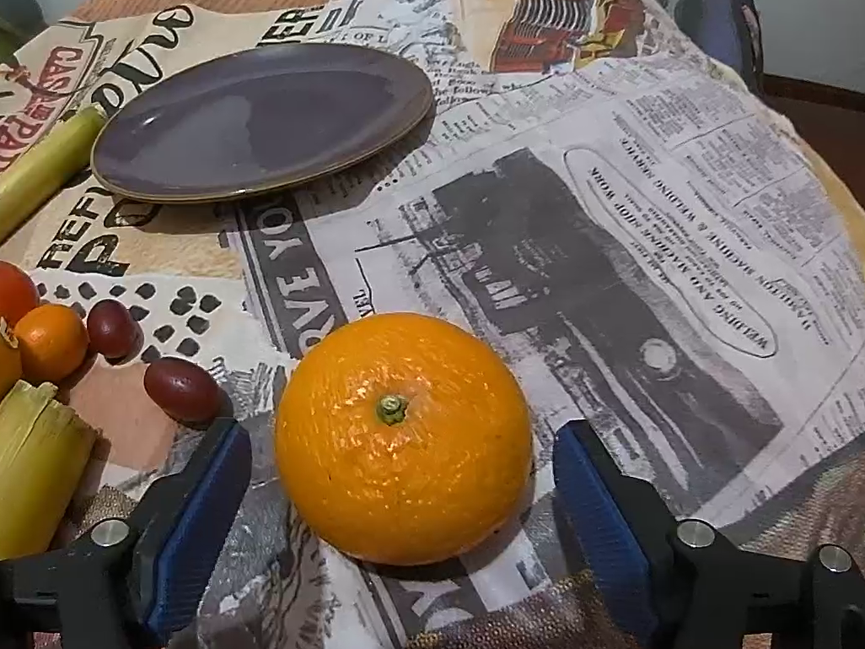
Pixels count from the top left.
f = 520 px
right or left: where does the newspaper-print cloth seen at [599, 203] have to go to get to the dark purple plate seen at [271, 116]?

left

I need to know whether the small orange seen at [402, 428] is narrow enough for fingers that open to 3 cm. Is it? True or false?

false

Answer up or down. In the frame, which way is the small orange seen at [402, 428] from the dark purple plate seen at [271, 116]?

down

